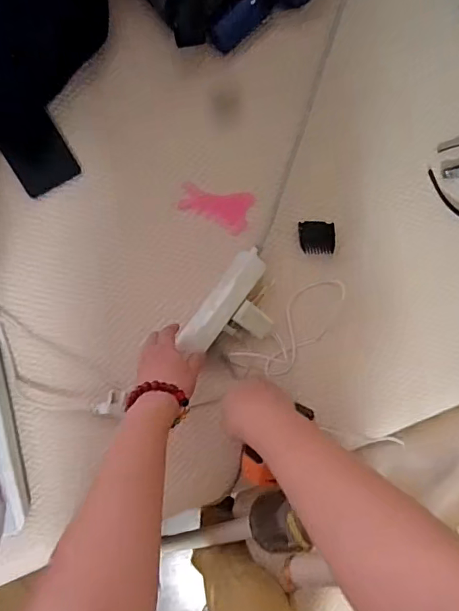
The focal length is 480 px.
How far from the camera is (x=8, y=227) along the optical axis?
630mm

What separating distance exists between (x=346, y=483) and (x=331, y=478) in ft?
0.037

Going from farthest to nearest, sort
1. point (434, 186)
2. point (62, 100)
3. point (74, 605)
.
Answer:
1. point (434, 186)
2. point (62, 100)
3. point (74, 605)

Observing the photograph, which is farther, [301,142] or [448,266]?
[448,266]

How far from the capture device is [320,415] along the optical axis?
2.248 ft

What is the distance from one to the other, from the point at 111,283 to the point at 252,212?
0.731 ft

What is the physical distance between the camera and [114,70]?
0.633 metres

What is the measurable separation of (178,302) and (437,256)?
39.4cm

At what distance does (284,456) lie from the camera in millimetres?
368

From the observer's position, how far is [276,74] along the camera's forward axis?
653mm

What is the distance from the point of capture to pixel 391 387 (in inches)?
28.71

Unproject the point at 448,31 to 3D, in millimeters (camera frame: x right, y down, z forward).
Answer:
(308, -386, 670)

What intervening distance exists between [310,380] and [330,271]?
0.158 m

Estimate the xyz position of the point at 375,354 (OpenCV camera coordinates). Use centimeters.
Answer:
(21.6, 7.3, 70.9)

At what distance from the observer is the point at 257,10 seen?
2.106 ft

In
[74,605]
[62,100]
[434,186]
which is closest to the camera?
[74,605]

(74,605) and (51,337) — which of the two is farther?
(51,337)

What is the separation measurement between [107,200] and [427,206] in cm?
46.1

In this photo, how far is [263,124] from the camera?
0.663 metres

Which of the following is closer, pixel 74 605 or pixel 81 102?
pixel 74 605

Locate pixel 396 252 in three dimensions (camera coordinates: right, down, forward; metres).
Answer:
(0.244, -0.077, 0.697)

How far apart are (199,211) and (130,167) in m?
0.113

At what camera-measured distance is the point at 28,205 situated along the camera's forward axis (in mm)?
635
